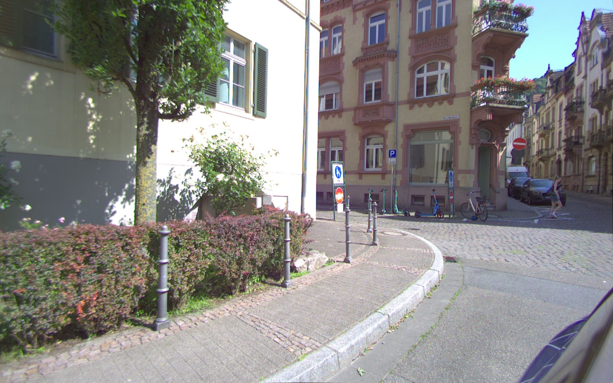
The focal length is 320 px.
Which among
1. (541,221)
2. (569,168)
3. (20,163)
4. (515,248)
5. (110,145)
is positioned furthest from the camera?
(569,168)

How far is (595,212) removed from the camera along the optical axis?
593 inches

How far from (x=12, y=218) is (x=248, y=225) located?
365cm

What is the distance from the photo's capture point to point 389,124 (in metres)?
17.8

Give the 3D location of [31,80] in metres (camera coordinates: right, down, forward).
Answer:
(-4.02, -1.54, 4.71)

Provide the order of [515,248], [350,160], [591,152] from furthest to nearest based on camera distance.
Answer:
1. [591,152]
2. [350,160]
3. [515,248]

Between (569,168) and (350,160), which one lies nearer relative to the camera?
(350,160)

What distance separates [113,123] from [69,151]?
851mm

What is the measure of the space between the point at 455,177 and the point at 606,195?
20259mm

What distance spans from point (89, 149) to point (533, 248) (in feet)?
30.5

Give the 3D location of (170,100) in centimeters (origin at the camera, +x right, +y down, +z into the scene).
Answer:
(-183, -116, 440)

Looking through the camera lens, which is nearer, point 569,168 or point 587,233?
point 587,233

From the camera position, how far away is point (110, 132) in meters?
5.60

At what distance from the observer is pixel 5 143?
4501mm

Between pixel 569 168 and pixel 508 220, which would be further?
pixel 569 168

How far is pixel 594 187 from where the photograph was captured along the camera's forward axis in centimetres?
2961

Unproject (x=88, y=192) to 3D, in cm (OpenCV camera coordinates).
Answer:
(-360, 8, 534)

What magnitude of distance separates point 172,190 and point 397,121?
13979 millimetres

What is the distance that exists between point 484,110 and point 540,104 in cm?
5167

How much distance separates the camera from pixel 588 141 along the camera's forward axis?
104 feet

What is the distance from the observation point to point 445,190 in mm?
16030

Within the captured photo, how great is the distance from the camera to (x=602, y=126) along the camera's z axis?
28.4 metres

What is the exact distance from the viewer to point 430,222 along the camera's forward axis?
39.7 feet
